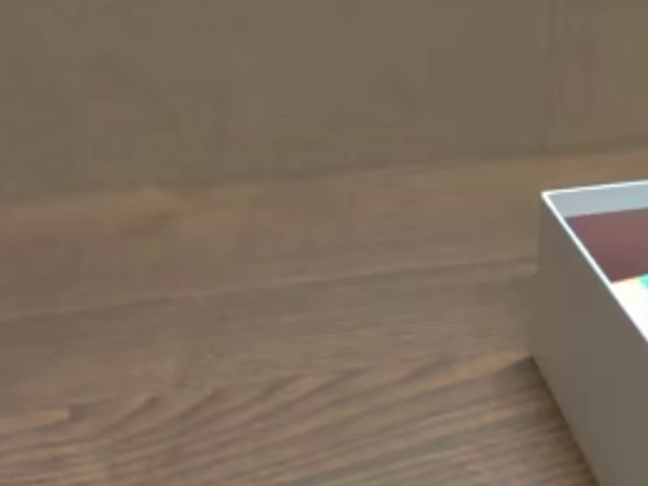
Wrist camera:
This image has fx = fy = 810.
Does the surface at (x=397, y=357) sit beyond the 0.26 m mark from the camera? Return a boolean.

true

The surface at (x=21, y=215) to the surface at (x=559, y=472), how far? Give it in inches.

about 16.6 in

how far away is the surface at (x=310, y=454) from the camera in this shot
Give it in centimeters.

about 35.7 cm

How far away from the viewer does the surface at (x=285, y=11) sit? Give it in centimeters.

about 57.1 cm

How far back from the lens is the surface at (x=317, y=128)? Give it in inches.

about 24.1 in

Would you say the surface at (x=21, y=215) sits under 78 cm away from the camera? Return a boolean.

true

